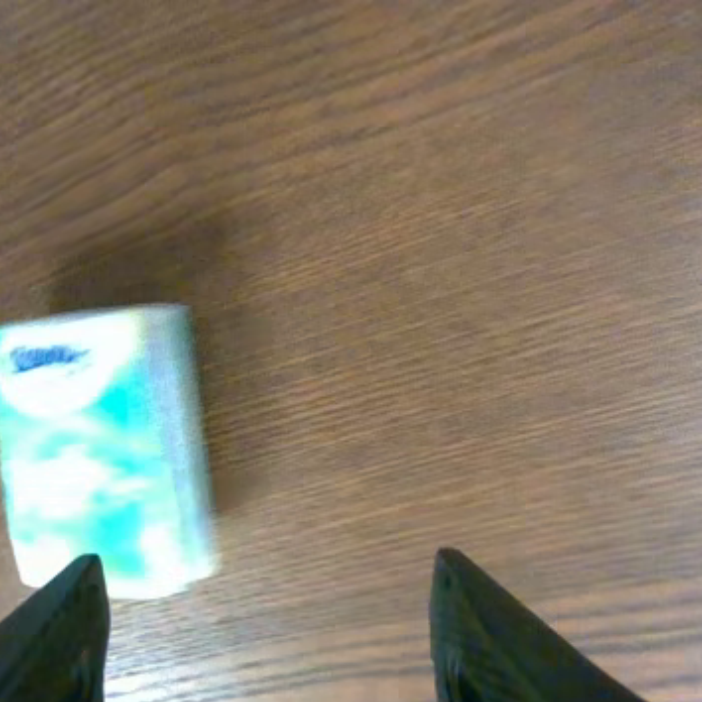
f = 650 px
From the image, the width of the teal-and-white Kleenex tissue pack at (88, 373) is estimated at 2 inches.
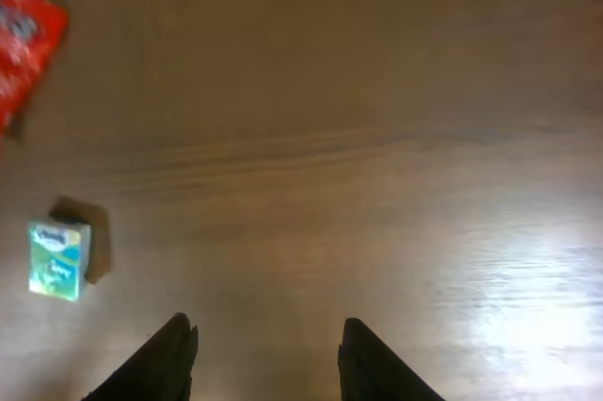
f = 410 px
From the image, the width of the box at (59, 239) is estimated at 2 inches.
